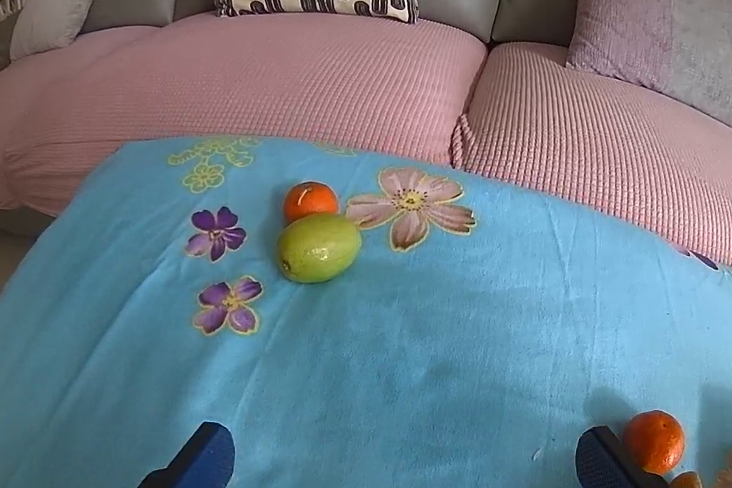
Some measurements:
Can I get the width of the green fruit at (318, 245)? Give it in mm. I'd say 49 mm.
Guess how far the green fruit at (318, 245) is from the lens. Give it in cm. 22.5 cm.
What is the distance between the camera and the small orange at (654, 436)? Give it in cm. 17.4 cm, roughly.
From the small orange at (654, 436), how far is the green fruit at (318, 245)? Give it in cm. Just about 20.8 cm.
